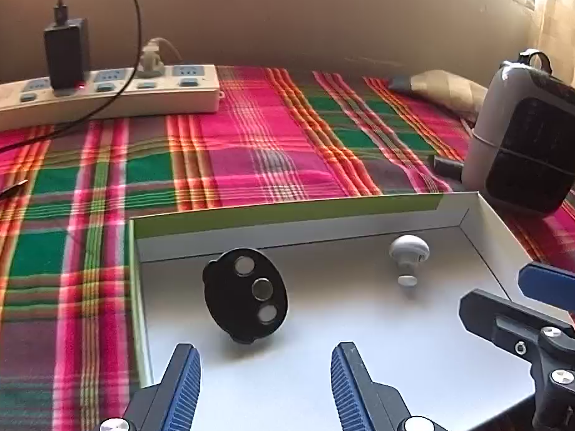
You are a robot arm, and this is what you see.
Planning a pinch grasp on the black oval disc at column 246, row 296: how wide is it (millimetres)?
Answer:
Approximately 39 millimetres.
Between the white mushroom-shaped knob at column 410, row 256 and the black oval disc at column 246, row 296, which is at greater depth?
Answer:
The white mushroom-shaped knob is further away.
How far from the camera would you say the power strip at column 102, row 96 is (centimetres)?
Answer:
About 31.4 centimetres from the camera.
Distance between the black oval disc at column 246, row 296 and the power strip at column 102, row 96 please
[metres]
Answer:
Just about 0.253 metres.
